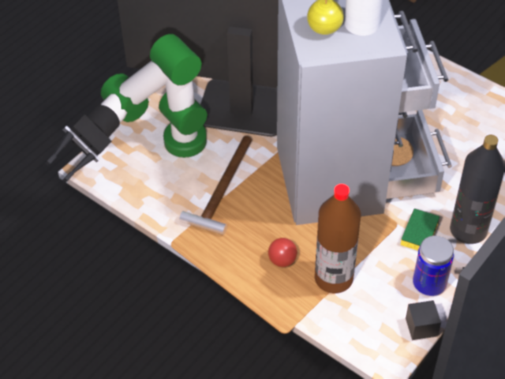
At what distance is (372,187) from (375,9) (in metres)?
0.474

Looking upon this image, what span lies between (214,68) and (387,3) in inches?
22.52

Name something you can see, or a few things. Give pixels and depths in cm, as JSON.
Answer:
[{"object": "ball", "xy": [282, 252], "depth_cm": 228.2}, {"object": "jar", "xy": [433, 265], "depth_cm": 219.2}]

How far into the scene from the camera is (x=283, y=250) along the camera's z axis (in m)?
2.283

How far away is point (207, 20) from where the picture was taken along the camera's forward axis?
2.433 metres

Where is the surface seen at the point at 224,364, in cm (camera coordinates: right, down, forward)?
(-8.4, 52.7, 310.9)

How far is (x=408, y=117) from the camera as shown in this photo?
8.219 feet

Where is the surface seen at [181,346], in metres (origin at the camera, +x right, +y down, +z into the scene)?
(-0.218, 0.479, 3.150)

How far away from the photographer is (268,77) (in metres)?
2.537

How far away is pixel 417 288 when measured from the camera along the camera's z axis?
89.63 inches

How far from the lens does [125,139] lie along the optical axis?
101.72 inches

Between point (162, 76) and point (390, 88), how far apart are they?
1.824 feet

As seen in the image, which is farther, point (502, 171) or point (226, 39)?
point (226, 39)

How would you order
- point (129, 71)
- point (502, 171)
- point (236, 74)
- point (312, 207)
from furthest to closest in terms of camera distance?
point (129, 71), point (236, 74), point (312, 207), point (502, 171)

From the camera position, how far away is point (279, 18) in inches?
86.94

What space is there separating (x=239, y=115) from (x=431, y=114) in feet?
1.602

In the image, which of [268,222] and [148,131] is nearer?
[268,222]

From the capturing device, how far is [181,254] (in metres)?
2.357
